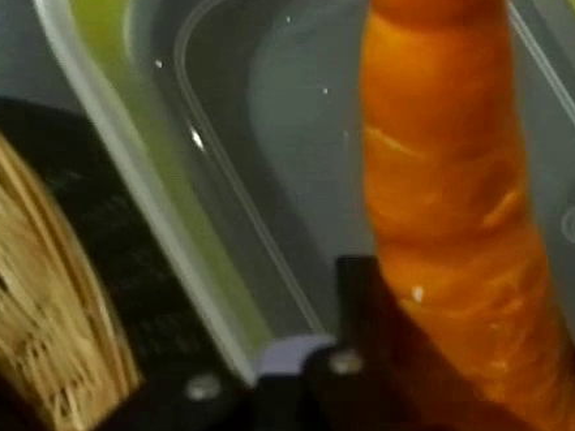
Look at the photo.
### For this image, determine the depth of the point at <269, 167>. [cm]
about 24.3cm

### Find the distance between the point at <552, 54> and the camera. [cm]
about 24.0cm

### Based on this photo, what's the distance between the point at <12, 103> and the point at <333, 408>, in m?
about 0.160m

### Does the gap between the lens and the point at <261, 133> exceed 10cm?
yes

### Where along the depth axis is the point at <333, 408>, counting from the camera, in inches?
about 4.6in

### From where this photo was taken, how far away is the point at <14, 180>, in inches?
about 7.0in

